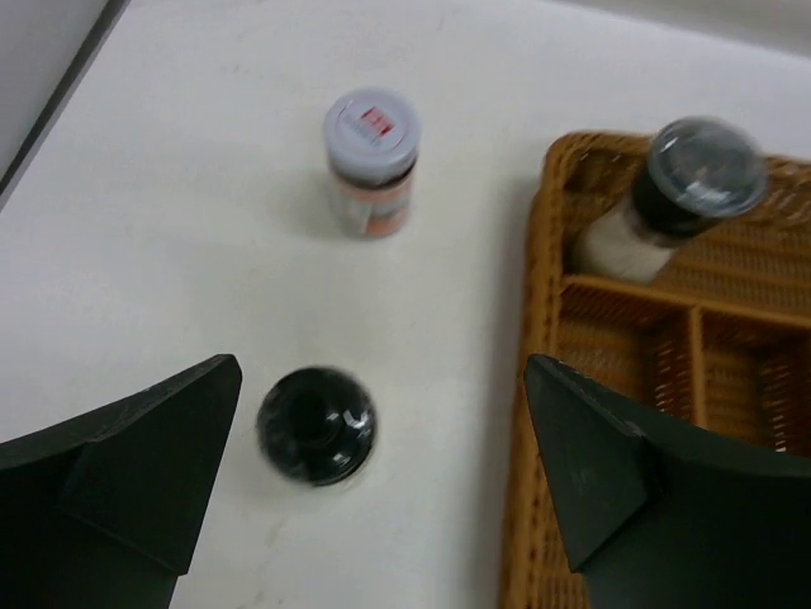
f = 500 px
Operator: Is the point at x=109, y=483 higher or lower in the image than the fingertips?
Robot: Lower.
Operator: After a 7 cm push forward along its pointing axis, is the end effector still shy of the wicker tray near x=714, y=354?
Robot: Yes.
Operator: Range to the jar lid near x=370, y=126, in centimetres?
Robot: 31.3 cm.
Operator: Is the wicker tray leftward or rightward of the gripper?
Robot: Right.
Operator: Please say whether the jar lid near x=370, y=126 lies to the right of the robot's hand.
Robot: No.
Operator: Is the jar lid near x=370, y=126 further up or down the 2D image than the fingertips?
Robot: Up.
